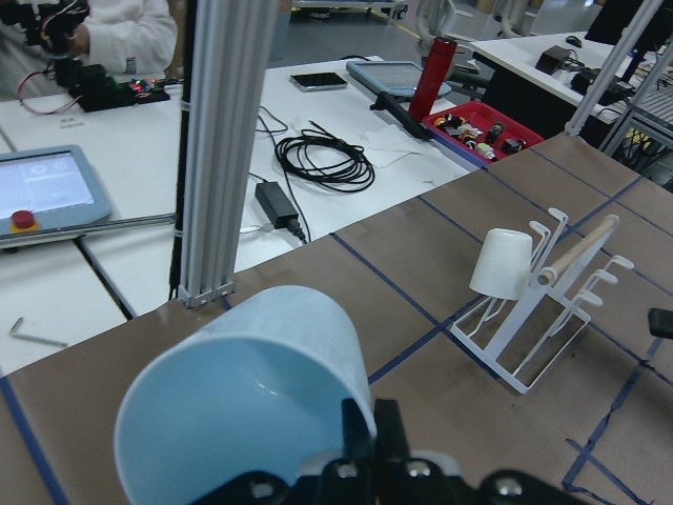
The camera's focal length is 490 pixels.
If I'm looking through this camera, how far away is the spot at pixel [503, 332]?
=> 642 millimetres.
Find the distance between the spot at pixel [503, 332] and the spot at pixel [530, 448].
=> 143 millimetres.
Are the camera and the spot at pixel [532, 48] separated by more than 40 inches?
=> Yep.
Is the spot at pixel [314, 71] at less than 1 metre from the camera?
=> Nope.
